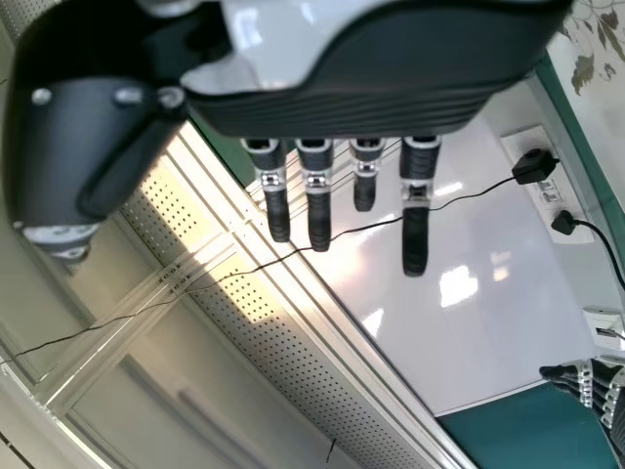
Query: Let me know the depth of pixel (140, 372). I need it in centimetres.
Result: 67.9
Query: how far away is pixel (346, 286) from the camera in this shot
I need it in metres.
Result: 0.784
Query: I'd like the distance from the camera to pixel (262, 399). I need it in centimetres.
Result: 88.8
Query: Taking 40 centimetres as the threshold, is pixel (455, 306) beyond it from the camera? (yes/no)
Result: Yes
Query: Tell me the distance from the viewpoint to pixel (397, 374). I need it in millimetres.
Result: 842
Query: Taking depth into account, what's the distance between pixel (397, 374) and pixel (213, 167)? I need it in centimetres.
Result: 63.0
